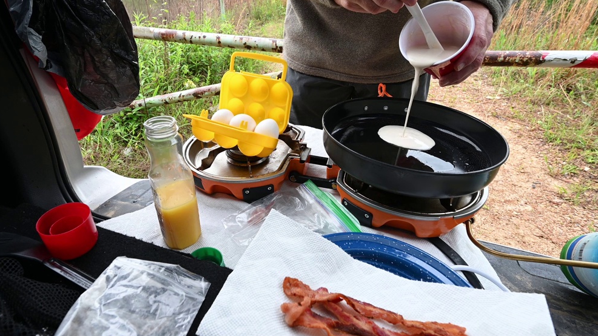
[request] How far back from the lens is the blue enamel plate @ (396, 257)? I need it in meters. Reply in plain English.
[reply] Relative to the camera, the blue enamel plate @ (396, 257) sits at a depth of 0.479 m.
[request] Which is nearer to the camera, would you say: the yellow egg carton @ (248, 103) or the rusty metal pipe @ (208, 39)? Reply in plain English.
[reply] Between the yellow egg carton @ (248, 103) and the rusty metal pipe @ (208, 39), the one closer to the camera is the yellow egg carton.
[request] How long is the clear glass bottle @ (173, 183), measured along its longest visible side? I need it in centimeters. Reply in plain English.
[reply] Physically, the clear glass bottle @ (173, 183) is about 17.4 cm in length.
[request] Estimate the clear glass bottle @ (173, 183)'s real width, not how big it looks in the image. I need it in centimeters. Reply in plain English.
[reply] Side to side, the width of the clear glass bottle @ (173, 183) is about 5.2 cm.
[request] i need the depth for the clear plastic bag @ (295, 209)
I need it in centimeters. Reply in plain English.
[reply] From the viewpoint of this photo, the clear plastic bag @ (295, 209) is 60.8 cm away.
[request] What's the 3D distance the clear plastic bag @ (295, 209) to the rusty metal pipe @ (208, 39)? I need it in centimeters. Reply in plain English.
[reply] Between the clear plastic bag @ (295, 209) and the rusty metal pipe @ (208, 39), the distance is 64.9 cm.
